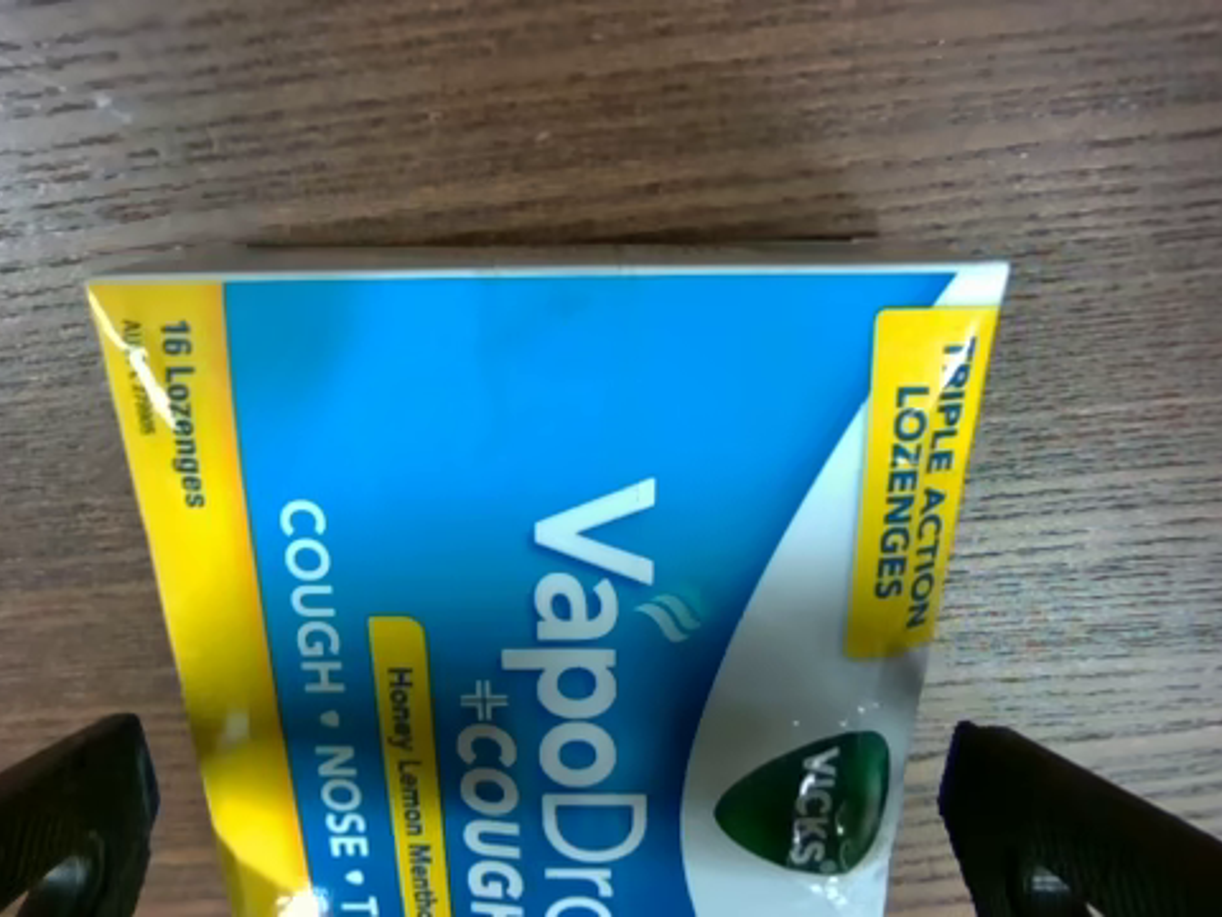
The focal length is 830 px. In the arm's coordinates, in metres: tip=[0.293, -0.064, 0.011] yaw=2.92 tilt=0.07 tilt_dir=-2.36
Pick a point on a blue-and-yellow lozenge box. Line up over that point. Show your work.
Blue-and-yellow lozenge box: at (556, 640)
Where the gripper would land: (568, 758)
Offset right in the image ≈ -0.002 m
Offset up in the image ≈ 0.022 m
Image right, in the arm's axes = (cos(yaw), sin(yaw)) = (cos(2.92), sin(2.92)) = (-0.976, 0.220)
Image up, in the arm's axes = (-sin(yaw), cos(yaw)) = (-0.220, -0.976)
Move = offset right × image right + offset up × image up = -0.002 × (-0.976, 0.220) + 0.022 × (-0.220, -0.976) = (-0.003, -0.022) m
Target = tip + move = (0.293, -0.064) + (-0.003, -0.022) = (0.290, -0.086) m
Length of the move = √((-0.003)² + (-0.022)²) = 0.022 m
Lined up to begin with (within 0.02 m)? 0.022 ≥ 0.02, so no
